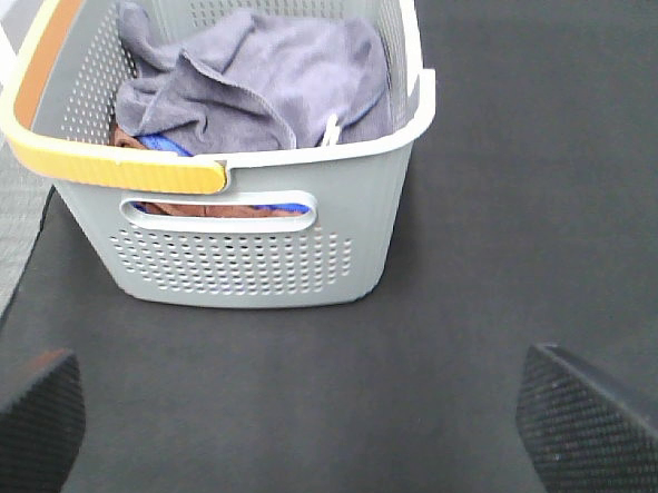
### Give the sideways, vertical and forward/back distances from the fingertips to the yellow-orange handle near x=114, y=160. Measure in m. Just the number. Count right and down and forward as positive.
(-0.098, -0.008, 0.194)

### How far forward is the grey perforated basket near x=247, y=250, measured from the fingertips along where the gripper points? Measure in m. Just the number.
0.249

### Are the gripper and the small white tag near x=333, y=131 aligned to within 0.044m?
yes

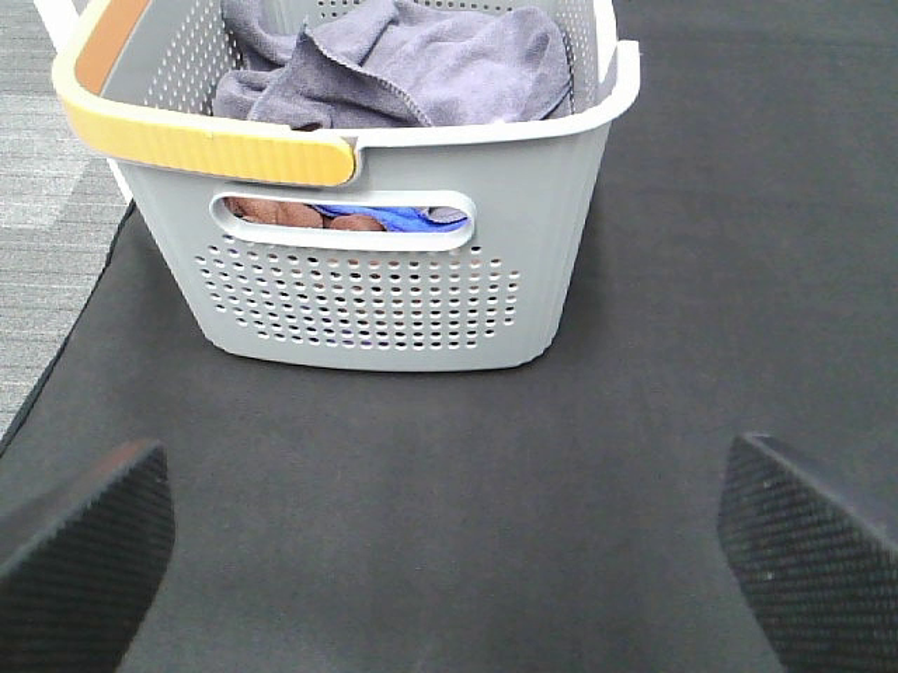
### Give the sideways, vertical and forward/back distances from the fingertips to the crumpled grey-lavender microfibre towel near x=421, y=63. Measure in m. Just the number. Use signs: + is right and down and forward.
(-0.012, -0.058, 0.440)

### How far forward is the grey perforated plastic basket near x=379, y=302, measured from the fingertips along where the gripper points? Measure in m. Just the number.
0.242

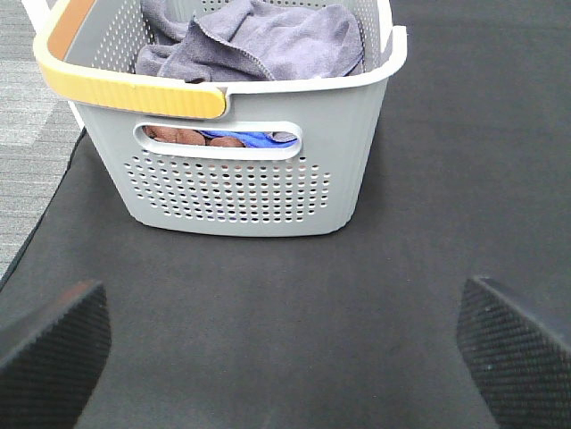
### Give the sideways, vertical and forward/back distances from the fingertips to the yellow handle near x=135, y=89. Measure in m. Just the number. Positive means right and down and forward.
(-0.091, -0.035, 0.185)

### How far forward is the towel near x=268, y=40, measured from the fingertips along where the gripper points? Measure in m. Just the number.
0.440

